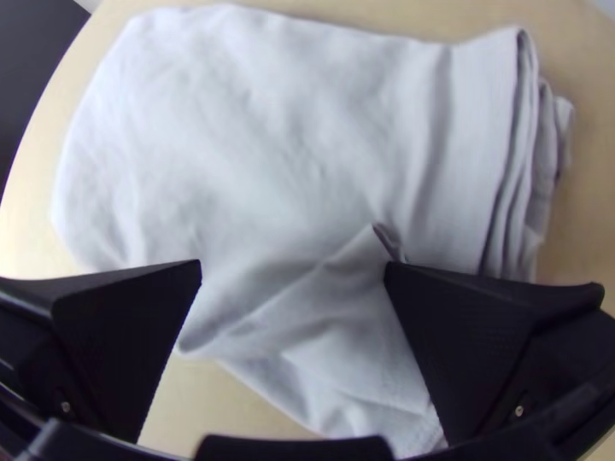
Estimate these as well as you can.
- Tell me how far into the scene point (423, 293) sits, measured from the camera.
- 86 mm.
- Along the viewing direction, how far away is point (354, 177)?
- 127 mm.
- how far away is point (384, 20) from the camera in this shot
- 146 mm.
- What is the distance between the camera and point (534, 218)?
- 114 mm.
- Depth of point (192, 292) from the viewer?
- 100 mm.
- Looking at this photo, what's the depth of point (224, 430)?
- 147 mm.
